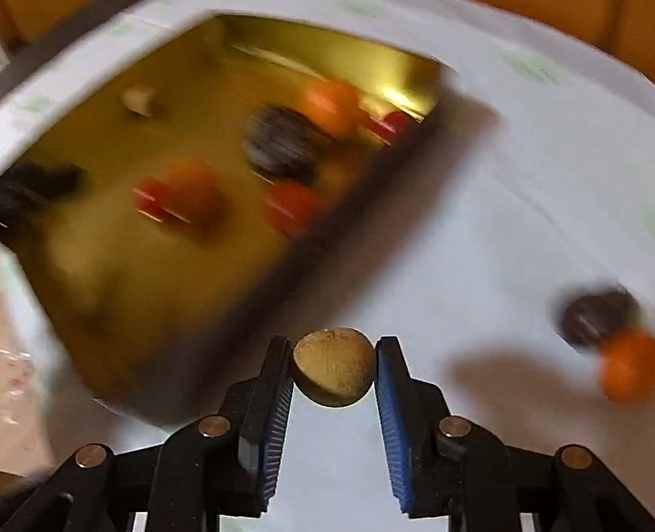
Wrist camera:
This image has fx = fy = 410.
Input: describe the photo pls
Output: A black gripper holds a small round tan item over a white-covered table, with a gold-coloured tray of small red, orange and dark items behind it.
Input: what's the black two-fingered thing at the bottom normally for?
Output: gripping and picking up objects
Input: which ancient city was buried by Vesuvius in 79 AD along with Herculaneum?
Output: Pompeii was buried by that eruption.
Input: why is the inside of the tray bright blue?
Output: It isn't blue, the inside of the tray is gold-coloured.
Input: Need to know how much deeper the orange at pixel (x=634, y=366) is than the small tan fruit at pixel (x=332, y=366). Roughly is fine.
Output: approx. 0.05 m
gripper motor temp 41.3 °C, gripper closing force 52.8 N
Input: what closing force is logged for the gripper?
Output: 52.8 N
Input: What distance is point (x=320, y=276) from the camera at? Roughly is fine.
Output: approx. 0.23 m
